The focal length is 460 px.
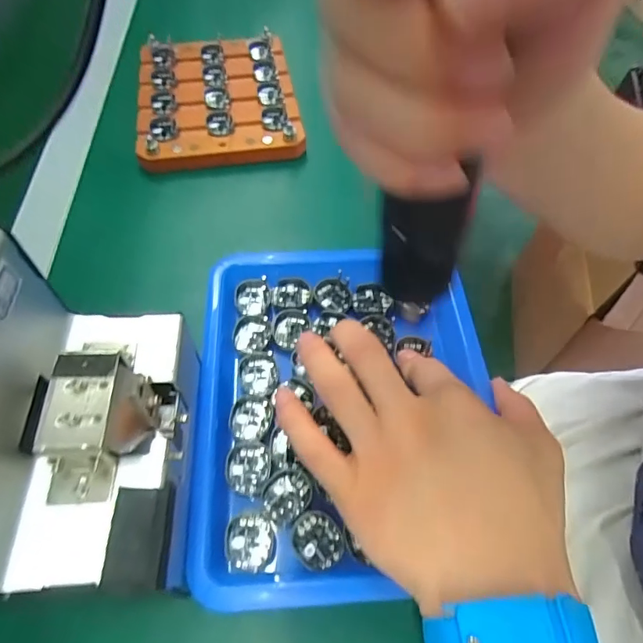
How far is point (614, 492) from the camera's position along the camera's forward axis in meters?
0.309

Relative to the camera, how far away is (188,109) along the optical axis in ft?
1.435

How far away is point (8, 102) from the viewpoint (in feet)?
2.958

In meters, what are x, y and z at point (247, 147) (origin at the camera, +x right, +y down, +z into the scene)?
(-0.065, -0.153, 0.409)

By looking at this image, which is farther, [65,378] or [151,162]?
[151,162]

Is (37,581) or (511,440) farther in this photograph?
(511,440)

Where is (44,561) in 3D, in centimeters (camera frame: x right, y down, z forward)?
(-10.4, 9.1, 17.5)

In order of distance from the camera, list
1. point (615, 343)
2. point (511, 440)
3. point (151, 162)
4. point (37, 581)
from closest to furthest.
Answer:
point (37, 581)
point (511, 440)
point (151, 162)
point (615, 343)

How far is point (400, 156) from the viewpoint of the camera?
0.140m

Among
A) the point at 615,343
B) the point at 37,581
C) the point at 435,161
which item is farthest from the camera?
the point at 615,343

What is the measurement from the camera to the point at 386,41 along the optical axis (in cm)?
11.9

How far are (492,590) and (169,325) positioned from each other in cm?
18.4

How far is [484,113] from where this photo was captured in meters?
0.128

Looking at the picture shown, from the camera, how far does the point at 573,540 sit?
31.4 cm

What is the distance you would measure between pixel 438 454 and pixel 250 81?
16.26 inches

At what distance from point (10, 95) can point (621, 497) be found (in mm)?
1140

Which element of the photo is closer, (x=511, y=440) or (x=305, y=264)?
(x=511, y=440)

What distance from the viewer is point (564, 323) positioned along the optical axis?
846 mm

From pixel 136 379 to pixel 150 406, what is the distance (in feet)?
0.045

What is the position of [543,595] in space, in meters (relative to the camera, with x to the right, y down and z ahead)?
(0.083, 0.103, 0.174)

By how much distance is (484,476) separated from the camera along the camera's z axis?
0.197 meters

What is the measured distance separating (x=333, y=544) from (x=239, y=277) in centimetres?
18.2

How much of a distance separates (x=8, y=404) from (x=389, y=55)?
0.672 ft
